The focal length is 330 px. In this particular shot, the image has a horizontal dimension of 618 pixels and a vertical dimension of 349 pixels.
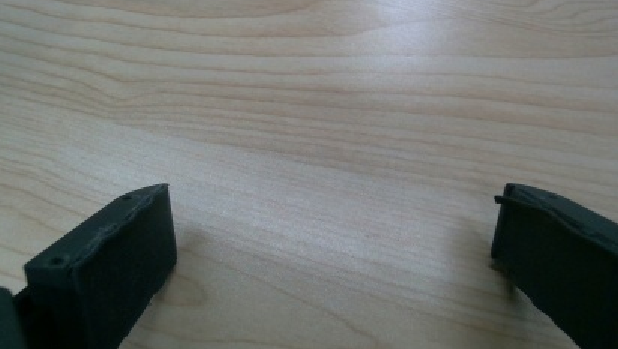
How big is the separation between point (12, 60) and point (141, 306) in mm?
127

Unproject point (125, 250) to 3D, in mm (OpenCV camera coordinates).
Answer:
(-37, 15, 64)

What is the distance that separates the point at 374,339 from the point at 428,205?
0.043 m

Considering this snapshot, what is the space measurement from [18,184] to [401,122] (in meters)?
0.131

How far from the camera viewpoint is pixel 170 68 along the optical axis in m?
0.129

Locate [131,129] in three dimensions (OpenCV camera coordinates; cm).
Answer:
(-6.3, -1.6, 11.5)

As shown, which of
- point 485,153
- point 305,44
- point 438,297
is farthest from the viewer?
point 305,44

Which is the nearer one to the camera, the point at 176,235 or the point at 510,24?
the point at 176,235

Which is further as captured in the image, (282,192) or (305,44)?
(305,44)

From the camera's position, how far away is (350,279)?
0.305 feet

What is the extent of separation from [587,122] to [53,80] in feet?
0.665

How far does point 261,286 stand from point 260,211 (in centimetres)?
2.3

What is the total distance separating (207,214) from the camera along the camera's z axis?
0.101m

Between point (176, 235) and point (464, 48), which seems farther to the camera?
point (464, 48)

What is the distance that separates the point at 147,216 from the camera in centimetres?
7.1

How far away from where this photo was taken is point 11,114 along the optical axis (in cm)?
11.8

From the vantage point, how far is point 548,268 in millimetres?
69

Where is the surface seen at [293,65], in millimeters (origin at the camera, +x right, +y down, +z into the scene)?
(-6, -44, 130)

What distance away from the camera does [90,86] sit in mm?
124

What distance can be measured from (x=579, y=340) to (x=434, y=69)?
3.90 inches

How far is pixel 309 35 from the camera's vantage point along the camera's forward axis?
0.450 ft

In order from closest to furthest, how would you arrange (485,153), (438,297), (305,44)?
(438,297)
(485,153)
(305,44)

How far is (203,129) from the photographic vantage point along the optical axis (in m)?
0.116
